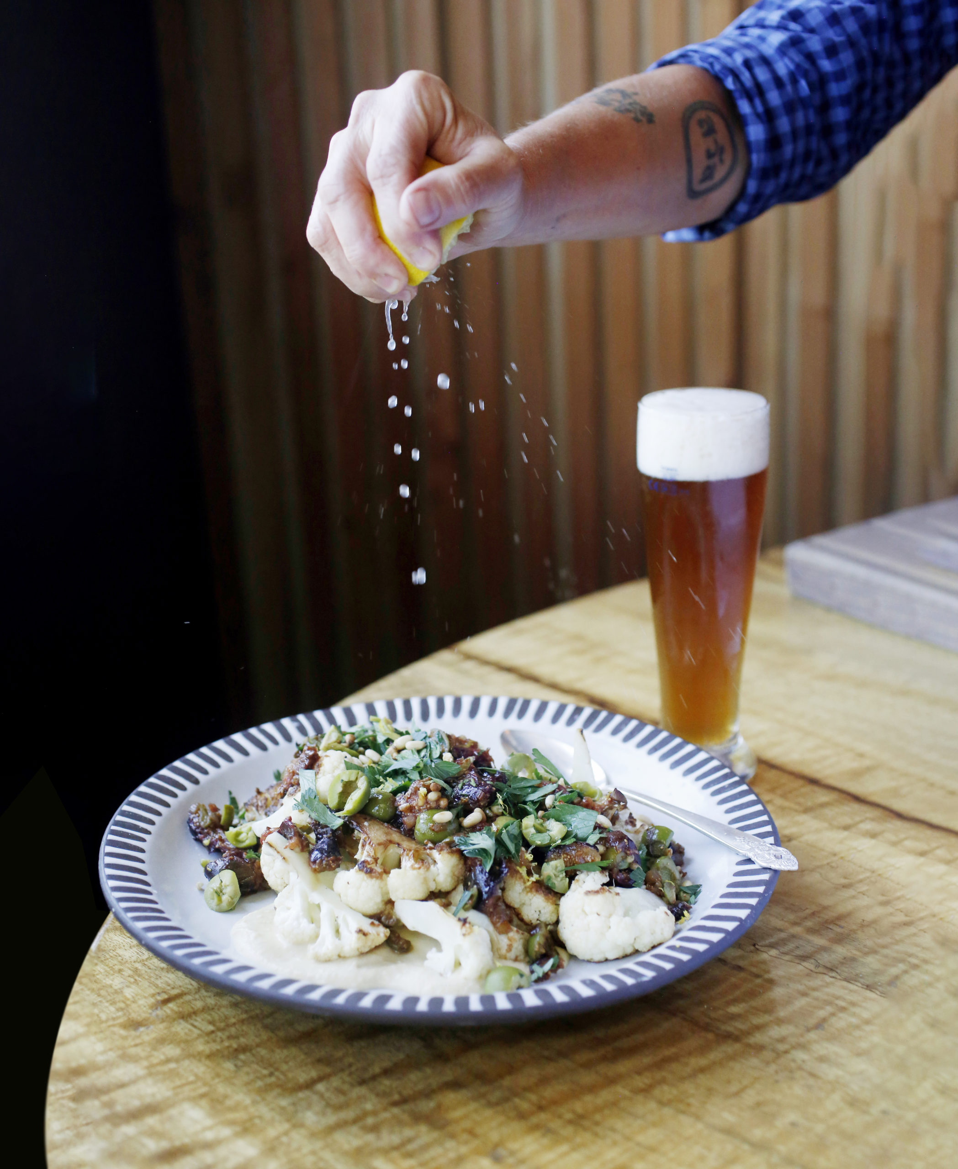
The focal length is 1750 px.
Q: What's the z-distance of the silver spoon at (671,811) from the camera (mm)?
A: 758 millimetres.
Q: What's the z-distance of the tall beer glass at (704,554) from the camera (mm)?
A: 847 millimetres.
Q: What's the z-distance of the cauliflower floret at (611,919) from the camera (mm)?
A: 672 millimetres.
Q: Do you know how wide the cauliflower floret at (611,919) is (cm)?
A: 4.4 centimetres.
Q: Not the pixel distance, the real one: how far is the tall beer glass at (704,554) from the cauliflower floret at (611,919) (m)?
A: 0.234 metres.
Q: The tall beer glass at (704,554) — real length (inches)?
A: 6.9 inches.
